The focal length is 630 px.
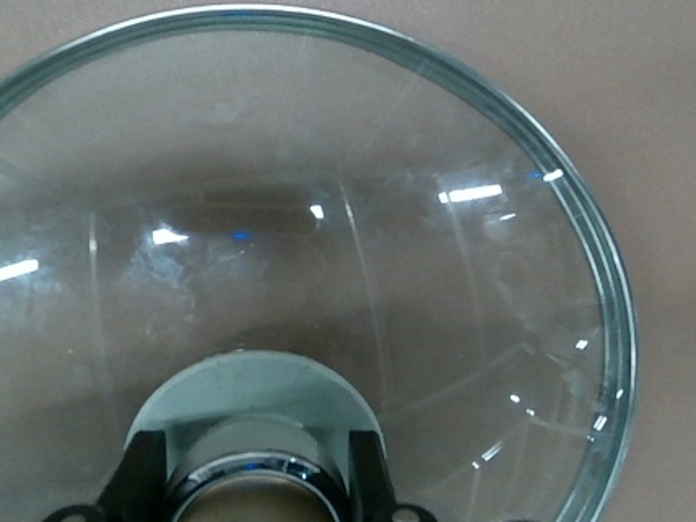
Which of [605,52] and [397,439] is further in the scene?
[397,439]

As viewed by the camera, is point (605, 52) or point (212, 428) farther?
point (605, 52)

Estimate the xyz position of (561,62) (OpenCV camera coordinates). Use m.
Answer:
(0.062, -0.058, 0.185)

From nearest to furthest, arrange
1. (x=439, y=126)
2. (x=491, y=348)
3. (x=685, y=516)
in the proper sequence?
(x=439, y=126) → (x=491, y=348) → (x=685, y=516)

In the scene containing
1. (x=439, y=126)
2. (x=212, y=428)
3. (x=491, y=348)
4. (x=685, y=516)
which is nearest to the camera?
(x=212, y=428)

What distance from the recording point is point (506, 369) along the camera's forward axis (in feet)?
0.674

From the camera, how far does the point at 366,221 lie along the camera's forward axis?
0.185 metres

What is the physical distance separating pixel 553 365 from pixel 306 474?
10.1cm

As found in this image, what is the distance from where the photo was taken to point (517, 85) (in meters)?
0.185

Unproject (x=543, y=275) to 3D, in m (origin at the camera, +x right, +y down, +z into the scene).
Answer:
(0.059, 0.004, 0.198)

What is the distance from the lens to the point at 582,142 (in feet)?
0.631

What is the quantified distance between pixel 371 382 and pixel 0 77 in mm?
140

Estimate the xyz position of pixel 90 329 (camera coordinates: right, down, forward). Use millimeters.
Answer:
(-77, 20, 183)

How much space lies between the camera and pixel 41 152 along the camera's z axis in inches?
6.61

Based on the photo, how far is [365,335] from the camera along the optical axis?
0.195 meters

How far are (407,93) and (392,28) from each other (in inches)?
0.73

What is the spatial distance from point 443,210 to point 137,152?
3.52 inches

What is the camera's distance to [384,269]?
190 mm

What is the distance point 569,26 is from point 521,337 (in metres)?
0.094

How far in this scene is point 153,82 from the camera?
0.547ft

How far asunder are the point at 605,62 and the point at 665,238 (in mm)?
59

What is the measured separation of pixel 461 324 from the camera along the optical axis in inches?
7.81
